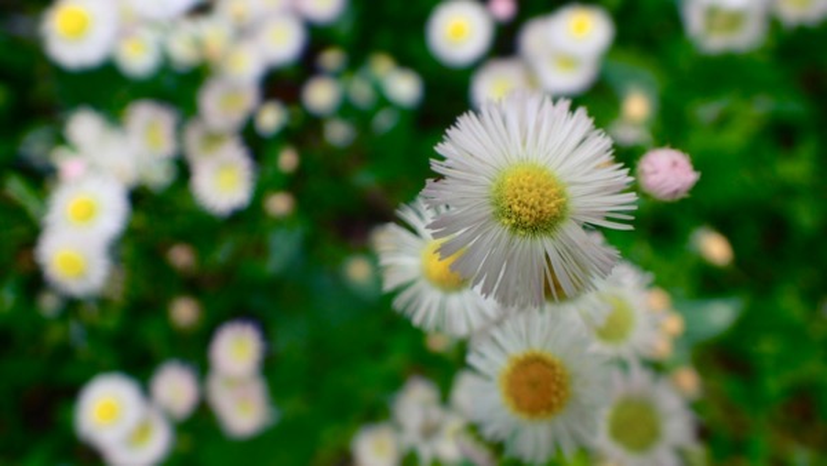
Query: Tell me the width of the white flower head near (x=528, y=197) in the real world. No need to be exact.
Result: 2 cm
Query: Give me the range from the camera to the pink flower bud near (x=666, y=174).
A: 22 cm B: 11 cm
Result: B: 11 cm
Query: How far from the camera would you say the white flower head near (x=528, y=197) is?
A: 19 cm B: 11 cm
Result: B: 11 cm
